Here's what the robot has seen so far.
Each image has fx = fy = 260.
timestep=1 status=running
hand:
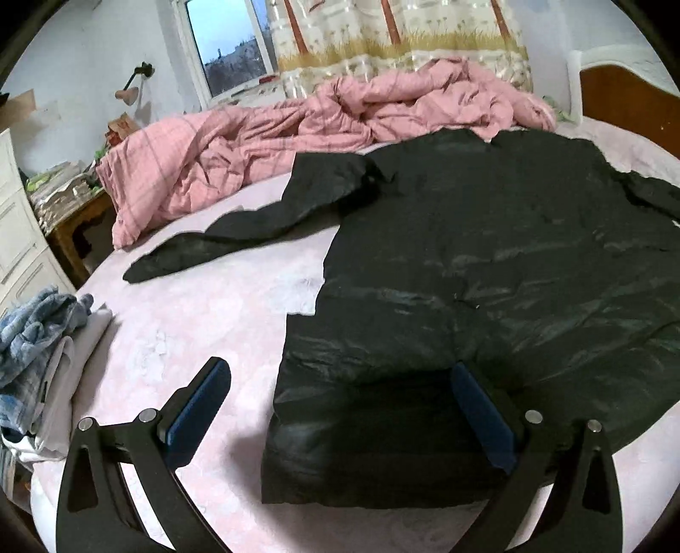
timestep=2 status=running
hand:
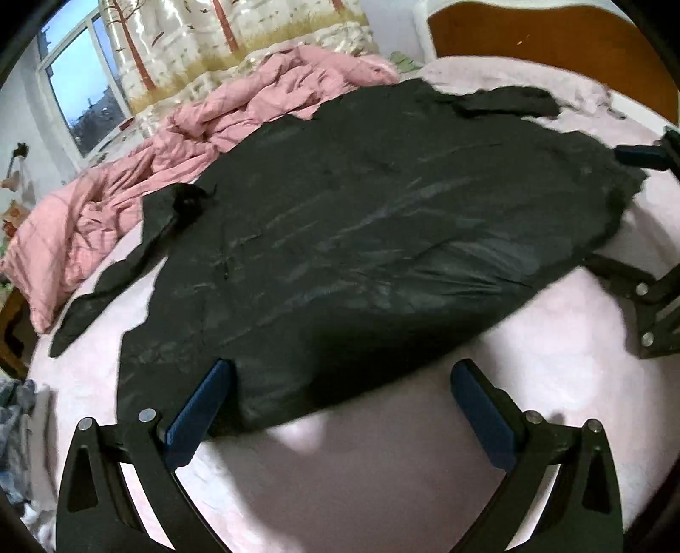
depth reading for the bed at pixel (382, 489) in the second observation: 8.1 cm.
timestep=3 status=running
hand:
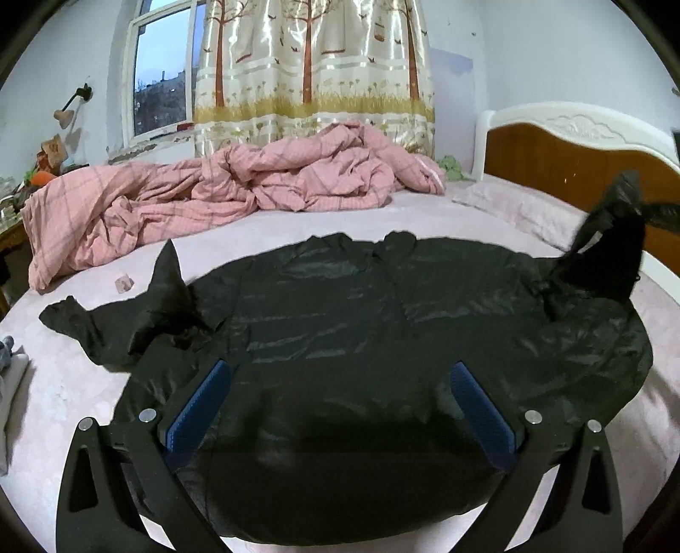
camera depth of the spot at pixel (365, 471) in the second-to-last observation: 8.8 cm.
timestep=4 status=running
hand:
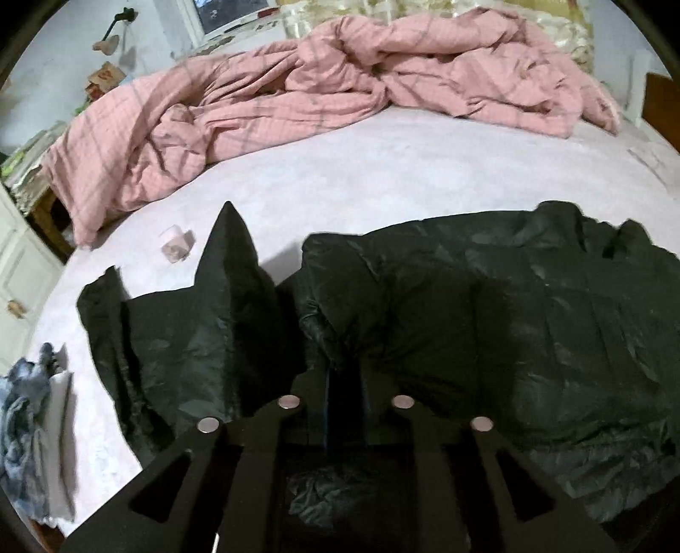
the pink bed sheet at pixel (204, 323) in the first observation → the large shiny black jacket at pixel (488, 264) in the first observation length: 25.2 cm.
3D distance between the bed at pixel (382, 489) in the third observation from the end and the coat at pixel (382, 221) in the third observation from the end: 15.6 cm.
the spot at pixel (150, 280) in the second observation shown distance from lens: 27.5 cm.
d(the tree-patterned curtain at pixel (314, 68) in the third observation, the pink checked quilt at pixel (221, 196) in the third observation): 87.3 cm.
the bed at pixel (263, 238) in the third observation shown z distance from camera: 55.6 cm.
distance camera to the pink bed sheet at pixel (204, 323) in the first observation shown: 22.3 cm.
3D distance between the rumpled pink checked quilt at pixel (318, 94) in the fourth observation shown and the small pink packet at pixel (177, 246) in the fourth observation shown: 36.5 cm.
